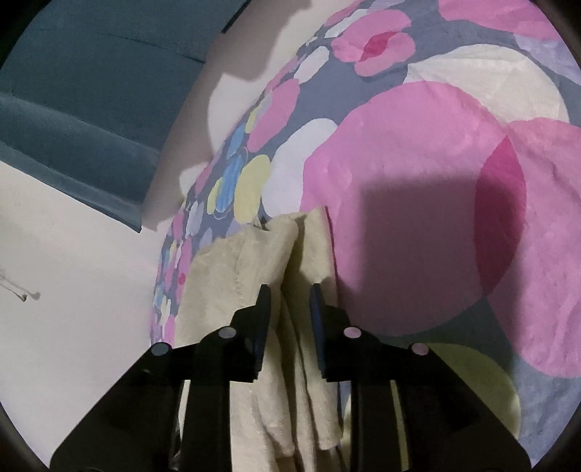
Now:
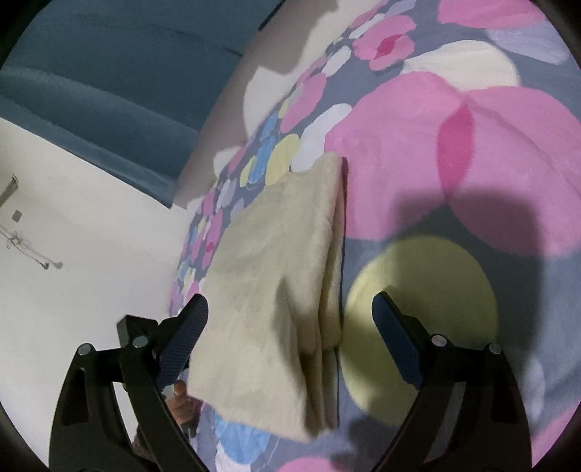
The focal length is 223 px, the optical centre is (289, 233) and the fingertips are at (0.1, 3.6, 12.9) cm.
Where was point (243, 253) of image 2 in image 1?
[205, 321]
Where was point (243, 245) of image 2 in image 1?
[205, 311]
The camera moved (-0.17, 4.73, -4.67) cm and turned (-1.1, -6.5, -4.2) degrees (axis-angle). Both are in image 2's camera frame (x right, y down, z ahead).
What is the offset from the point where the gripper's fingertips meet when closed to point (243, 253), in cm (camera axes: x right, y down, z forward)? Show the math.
Match in image 1: (205, 321)
Lens distortion: too large to triangulate
Depth ≈ 24.7 cm
Right of the camera = (x − centre x) × depth ÷ focal length = (243 − 289) × 24.7 ÷ 223 = -5.1 cm
Down from the camera = (y − centre y) × depth ÷ focal length = (253 − 233) × 24.7 ÷ 223 = 2.2 cm
From the fingertips = (right, down, depth) − fingertips = (-5.1, 2.2, 24.7) − (0.1, 3.6, 12.9) = (-5.2, -1.4, 11.8) cm
Is that point where the fingertips would close? no
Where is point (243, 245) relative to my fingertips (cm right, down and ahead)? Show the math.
Match in image 1: (205, 311)
Lens distortion: too large to triangulate
Depth ≈ 26.0 cm
Right of the camera = (x − centre x) × depth ÷ focal length = (243 − 289) × 26.0 ÷ 223 = -5.4 cm
Down from the camera = (y − centre y) × depth ÷ focal length = (245 − 233) × 26.0 ÷ 223 = 1.4 cm
From the fingertips = (right, down, depth) − fingertips = (-5.4, 1.4, 26.0) − (0.1, 3.6, 12.9) = (-5.5, -2.2, 13.1) cm
Is that point where the fingertips would close? no
